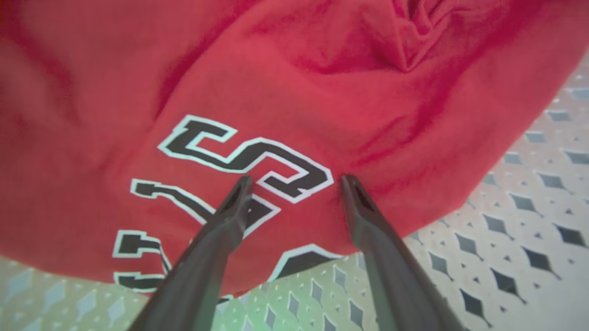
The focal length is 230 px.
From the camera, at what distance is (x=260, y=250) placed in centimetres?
12.1
